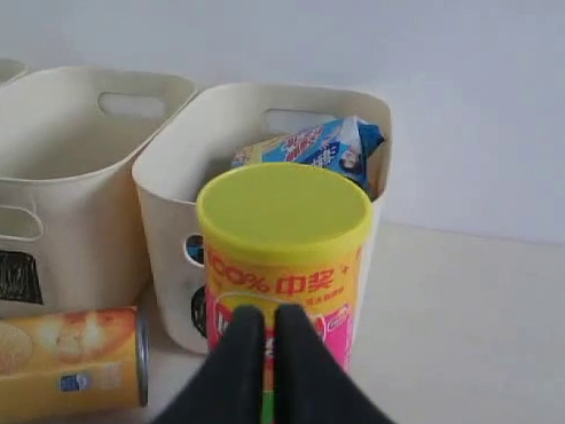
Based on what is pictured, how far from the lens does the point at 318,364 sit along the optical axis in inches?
3.60

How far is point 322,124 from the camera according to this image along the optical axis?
56.7 centimetres

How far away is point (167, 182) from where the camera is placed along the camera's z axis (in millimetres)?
448

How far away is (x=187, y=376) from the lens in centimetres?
42.3

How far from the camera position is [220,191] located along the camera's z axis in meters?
0.236

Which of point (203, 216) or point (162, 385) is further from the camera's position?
point (162, 385)

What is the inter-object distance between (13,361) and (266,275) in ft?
0.758

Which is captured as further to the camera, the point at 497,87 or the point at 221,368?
the point at 497,87

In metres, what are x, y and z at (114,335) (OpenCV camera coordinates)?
(-0.110, 0.081, 0.374)

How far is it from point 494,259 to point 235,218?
413 mm

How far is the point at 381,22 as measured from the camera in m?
0.504

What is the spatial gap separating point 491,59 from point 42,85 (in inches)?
16.89

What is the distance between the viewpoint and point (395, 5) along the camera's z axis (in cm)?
49.3

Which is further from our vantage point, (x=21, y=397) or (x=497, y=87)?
(x=497, y=87)

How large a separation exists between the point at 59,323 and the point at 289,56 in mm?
318

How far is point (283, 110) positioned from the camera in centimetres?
57.0

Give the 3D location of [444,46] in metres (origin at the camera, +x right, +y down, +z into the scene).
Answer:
(0.144, -0.148, 0.502)

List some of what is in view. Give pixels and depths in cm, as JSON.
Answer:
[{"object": "pink tube", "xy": [284, 252], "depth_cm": 20.0}]
